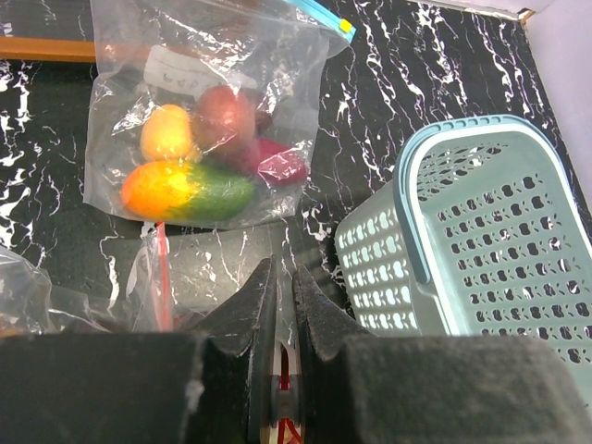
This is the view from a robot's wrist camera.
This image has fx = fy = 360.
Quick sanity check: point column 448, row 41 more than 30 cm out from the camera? yep
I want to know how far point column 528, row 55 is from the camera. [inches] 27.0 in
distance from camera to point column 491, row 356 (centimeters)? 3.2 cm
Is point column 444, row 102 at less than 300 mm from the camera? nope
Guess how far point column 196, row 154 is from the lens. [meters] 0.324 m
